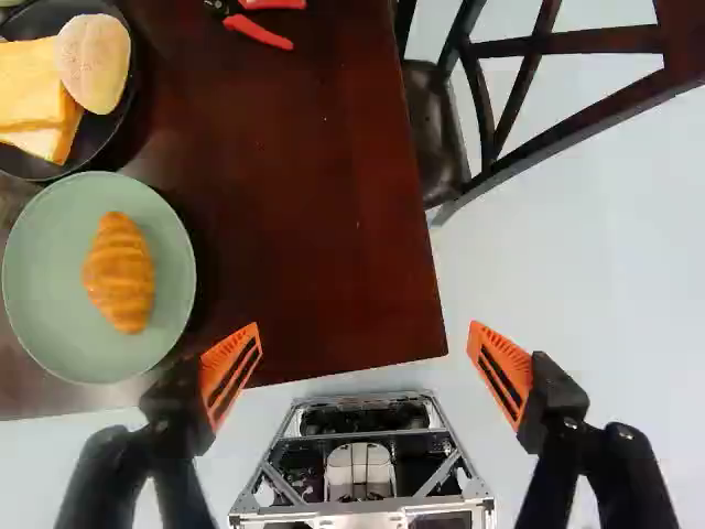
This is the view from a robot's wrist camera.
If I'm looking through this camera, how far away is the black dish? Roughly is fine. 314 millimetres, roughly.
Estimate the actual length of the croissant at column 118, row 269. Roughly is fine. I'd guess 133 millimetres.
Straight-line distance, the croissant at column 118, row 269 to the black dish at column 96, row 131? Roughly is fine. I get 189 millimetres.
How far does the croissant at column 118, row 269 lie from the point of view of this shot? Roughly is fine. The croissant at column 118, row 269 sits about 280 millimetres away.
